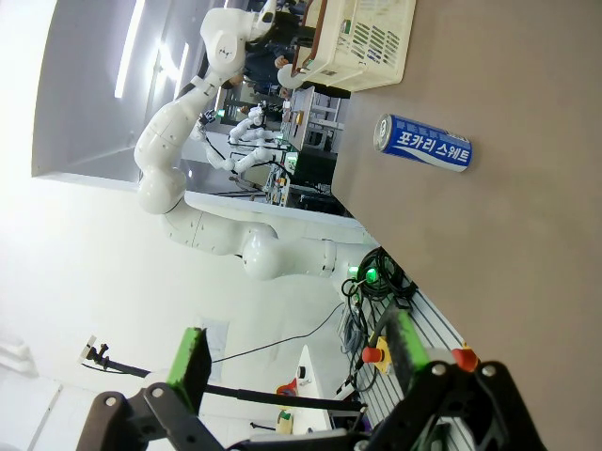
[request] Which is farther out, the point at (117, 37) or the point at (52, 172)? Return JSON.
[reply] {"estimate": "point at (117, 37)"}
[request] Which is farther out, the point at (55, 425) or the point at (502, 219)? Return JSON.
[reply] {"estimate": "point at (55, 425)"}
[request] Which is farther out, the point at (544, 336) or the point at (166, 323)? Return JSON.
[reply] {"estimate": "point at (166, 323)"}
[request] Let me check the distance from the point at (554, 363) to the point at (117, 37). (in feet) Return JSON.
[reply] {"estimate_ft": 10.5}
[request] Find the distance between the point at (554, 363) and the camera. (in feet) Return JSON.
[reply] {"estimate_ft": 0.8}
